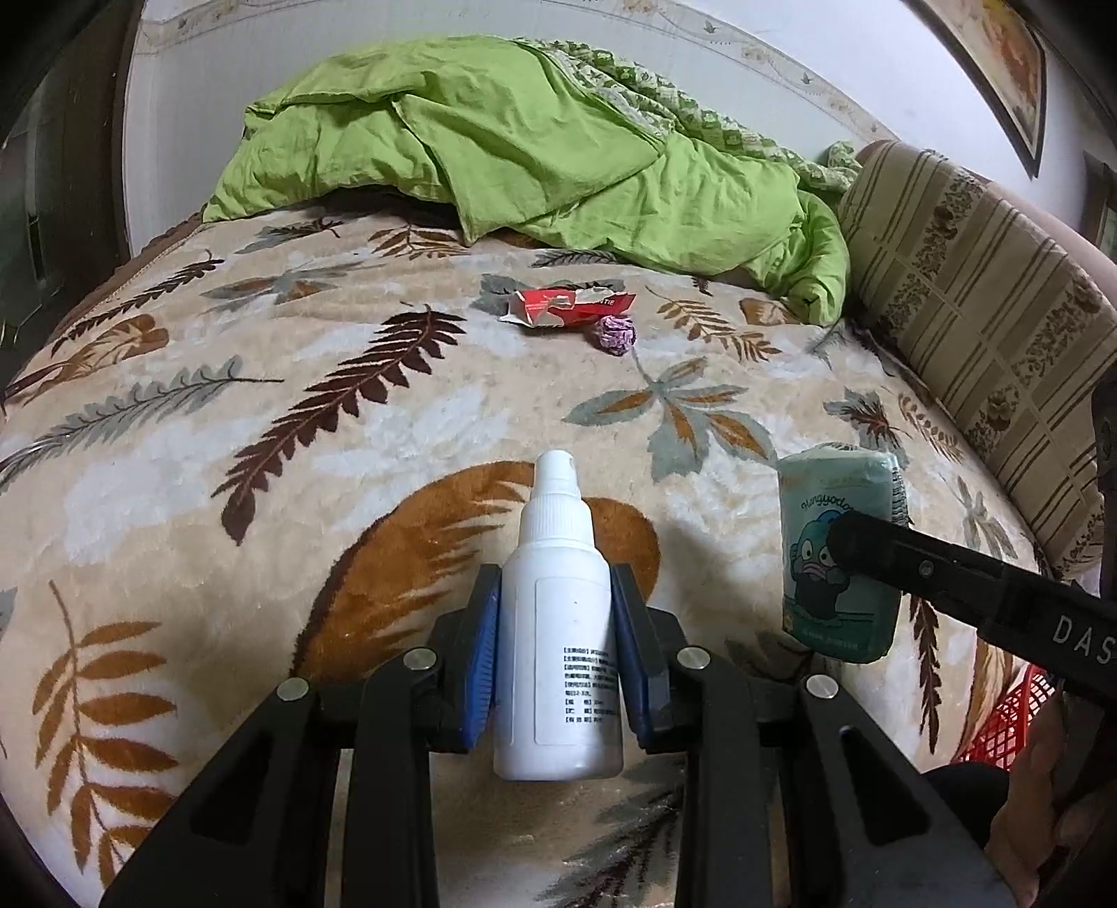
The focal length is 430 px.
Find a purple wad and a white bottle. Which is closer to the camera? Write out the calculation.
Purple wad: pixel (616, 330), depth ≈ 31.9 cm
White bottle: pixel (558, 628), depth ≈ 9.2 cm
Depths: 9.2 < 31.9
Answer: white bottle
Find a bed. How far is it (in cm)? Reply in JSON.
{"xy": [210, 454], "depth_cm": 16.6}
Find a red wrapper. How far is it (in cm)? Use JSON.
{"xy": [570, 307], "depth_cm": 30.6}
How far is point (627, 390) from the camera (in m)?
0.295
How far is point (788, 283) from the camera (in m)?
0.630
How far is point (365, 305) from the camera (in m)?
0.295
